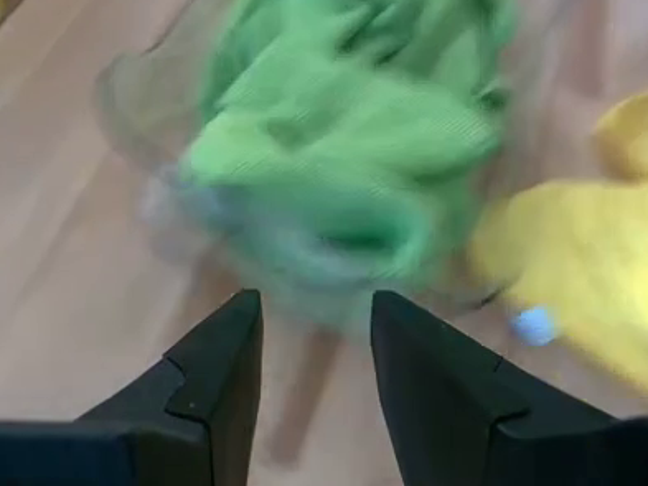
1. Which side should the gripper move toward to increase its distance from the green towel @ column 356, row 96?
Left.
2. robot gripper, reach the green towel @ column 356, row 96: which vertical image direction?
Up.
